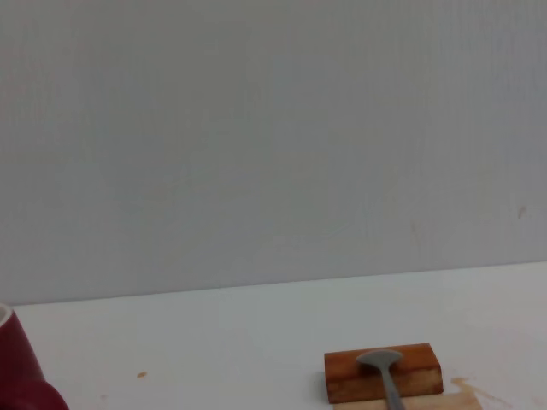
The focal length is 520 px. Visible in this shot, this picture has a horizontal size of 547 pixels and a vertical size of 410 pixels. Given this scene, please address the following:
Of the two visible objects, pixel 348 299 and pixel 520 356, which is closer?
pixel 520 356

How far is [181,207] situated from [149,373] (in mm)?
171

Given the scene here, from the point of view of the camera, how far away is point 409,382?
26.9 cm

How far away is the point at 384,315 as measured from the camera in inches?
15.14

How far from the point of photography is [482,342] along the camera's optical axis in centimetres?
32.6

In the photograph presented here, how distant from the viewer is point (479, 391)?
27.4cm

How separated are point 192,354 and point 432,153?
0.250 meters

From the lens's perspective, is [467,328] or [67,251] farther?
[67,251]

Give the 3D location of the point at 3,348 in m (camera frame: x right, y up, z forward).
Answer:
(-0.112, -0.058, 0.212)

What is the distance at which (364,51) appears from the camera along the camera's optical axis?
41.6cm

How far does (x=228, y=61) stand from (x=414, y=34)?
5.92 inches

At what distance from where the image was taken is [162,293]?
1.660 feet

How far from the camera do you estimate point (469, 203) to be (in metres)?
0.444

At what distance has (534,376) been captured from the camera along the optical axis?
28.1 cm

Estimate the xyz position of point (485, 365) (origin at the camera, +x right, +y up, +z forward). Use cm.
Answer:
(11.8, -9.1, 29.9)

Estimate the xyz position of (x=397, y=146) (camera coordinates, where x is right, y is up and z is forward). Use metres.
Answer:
(0.100, 0.050, 0.436)

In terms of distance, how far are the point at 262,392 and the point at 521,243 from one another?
273 mm

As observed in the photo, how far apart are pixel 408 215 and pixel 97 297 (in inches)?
12.34

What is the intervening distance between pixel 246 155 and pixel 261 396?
0.719 feet

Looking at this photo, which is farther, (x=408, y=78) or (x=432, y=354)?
(x=408, y=78)

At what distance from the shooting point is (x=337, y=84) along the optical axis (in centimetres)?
42.6
